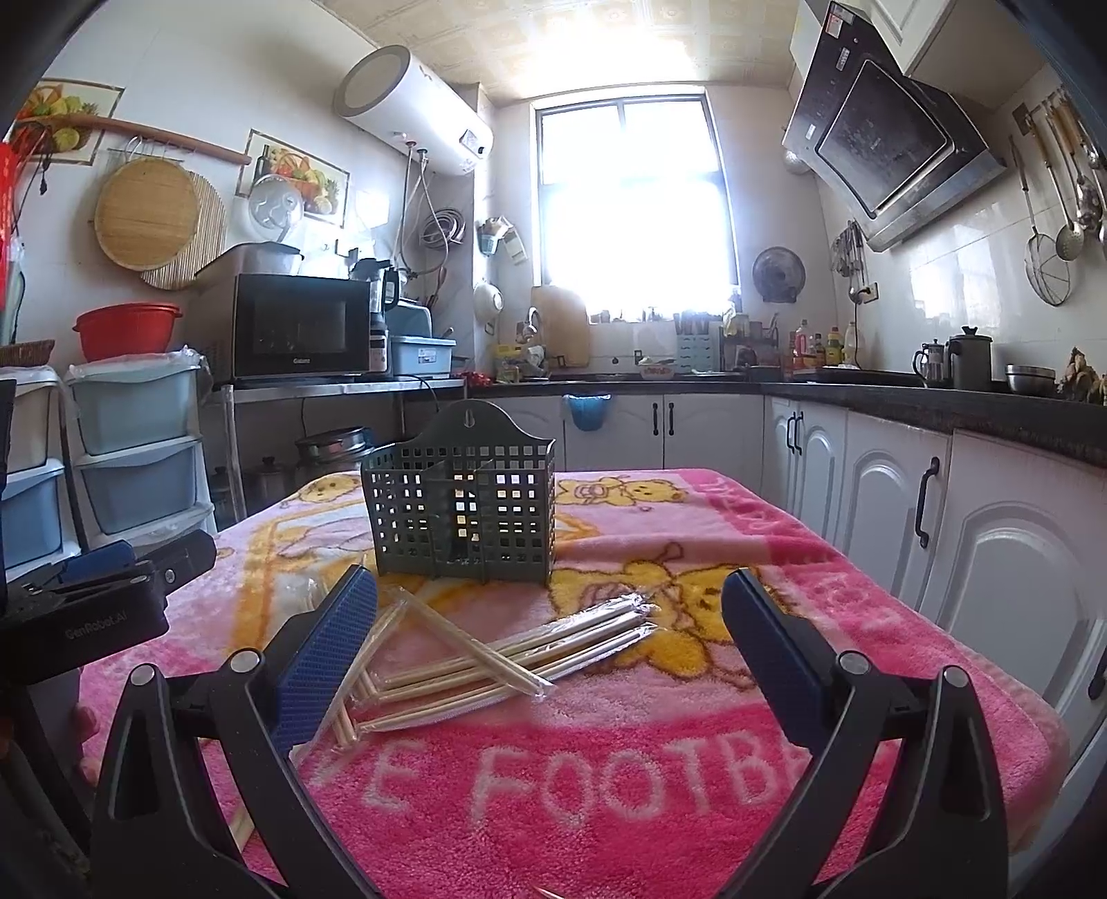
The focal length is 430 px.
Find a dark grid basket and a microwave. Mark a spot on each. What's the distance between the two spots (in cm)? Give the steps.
Dark grid basket: at (486, 472), depth: about 35.8 cm
Microwave: at (255, 326), depth: about 80.2 cm
Gap in the image plane: about 72.3 cm
Depth gap = 80.2 - 35.8 = 44.4 cm
Total distance = sqrt(gap in the image plane^2 + depth gap^2) = sqrt(72.3^2 + 44.4^2) = 84.8 cm
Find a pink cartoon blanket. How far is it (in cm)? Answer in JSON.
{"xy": [647, 775], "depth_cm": 15.4}
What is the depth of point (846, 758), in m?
0.04
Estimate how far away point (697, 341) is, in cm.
205.3
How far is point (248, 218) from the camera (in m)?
1.01
